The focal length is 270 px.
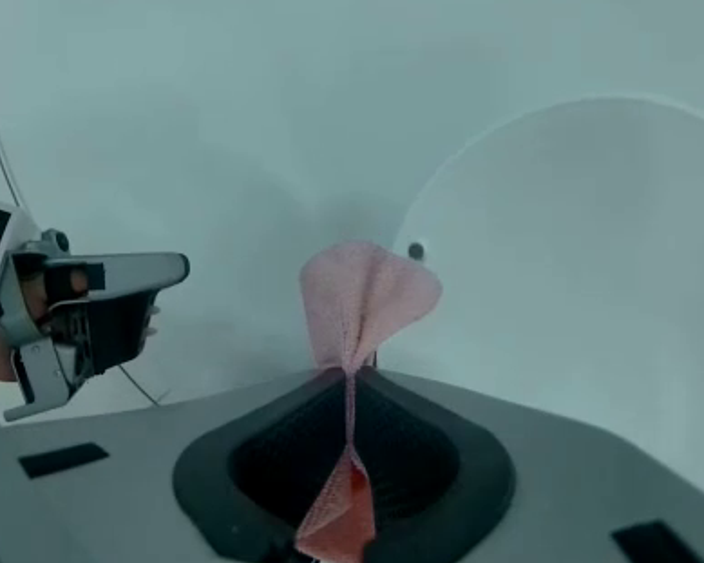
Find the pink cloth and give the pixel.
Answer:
(364, 297)

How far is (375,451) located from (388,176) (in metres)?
0.30

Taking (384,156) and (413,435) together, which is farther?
(384,156)

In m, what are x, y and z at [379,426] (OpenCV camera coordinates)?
(0.010, 0.052, 0.095)

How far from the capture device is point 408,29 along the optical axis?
0.28m

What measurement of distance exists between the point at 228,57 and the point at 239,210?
0.25m

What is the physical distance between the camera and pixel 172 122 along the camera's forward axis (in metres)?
0.34

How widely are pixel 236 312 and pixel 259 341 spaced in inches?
2.08

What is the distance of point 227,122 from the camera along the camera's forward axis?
1.082 feet

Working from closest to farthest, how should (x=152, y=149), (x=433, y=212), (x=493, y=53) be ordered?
(x=433, y=212), (x=493, y=53), (x=152, y=149)

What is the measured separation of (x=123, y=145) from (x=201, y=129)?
173mm

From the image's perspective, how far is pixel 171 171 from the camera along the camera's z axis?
0.35 m

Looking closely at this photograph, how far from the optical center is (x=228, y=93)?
1.056 ft

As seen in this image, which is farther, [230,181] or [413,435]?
[230,181]

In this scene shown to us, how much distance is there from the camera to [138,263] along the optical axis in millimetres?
181

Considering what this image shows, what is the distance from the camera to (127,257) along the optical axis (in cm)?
17.5

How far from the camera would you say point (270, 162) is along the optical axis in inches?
13.14

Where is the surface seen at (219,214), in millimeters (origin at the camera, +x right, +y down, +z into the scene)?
(-187, -90, 354)
